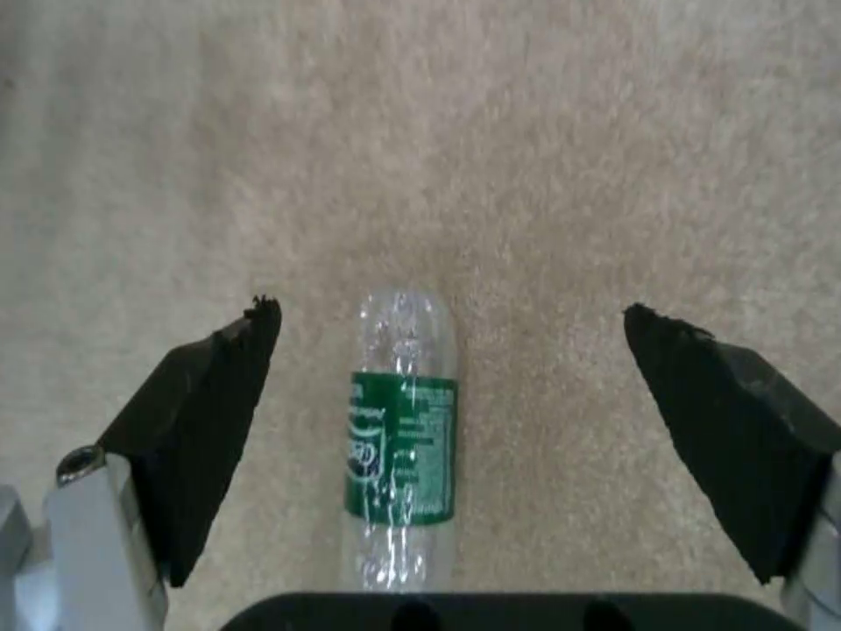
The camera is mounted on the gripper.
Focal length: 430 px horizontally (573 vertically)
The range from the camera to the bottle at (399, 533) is 0.201 m.
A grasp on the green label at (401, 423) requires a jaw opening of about 0.052 m.
